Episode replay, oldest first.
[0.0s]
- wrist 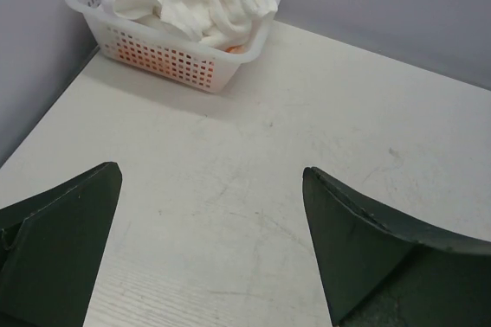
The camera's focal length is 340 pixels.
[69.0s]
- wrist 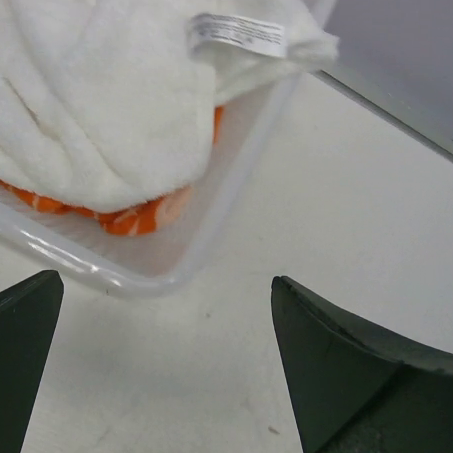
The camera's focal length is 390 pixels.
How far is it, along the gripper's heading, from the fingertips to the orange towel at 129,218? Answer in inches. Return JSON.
{"value_in": 5.2}
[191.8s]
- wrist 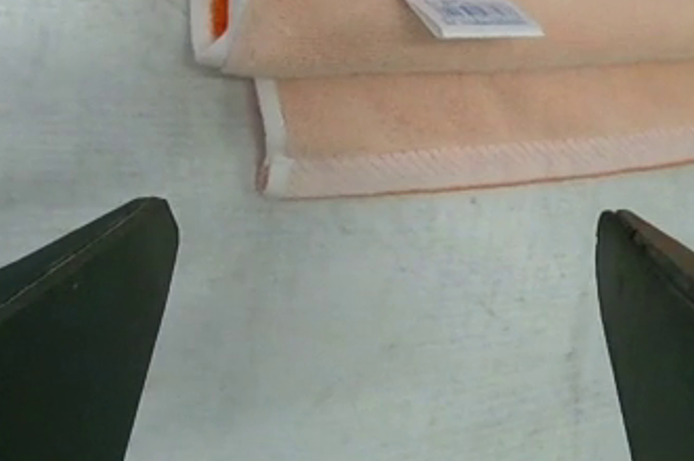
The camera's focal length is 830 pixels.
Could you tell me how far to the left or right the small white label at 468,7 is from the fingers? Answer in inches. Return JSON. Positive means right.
{"right_in": 0.8}
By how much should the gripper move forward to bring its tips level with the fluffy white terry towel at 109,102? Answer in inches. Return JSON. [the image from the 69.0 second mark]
{"value_in": 6.5}
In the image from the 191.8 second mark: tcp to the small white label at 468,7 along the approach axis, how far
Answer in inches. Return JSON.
{"value_in": 4.1}
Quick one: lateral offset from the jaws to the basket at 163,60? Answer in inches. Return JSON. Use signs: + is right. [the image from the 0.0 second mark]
{"right_in": -3.1}
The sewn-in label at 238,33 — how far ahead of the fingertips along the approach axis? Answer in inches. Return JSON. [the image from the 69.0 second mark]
{"value_in": 7.7}
